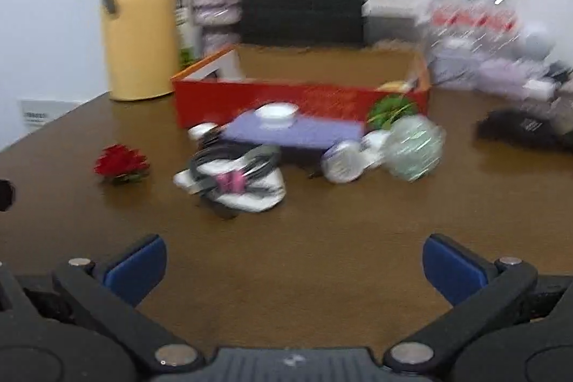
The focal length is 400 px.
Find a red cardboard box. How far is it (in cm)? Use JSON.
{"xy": [205, 98], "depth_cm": 51.3}
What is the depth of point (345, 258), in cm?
29.9
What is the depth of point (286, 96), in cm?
48.6
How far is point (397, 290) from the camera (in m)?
0.264
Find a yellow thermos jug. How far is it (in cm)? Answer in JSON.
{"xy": [136, 13], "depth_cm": 60.3}
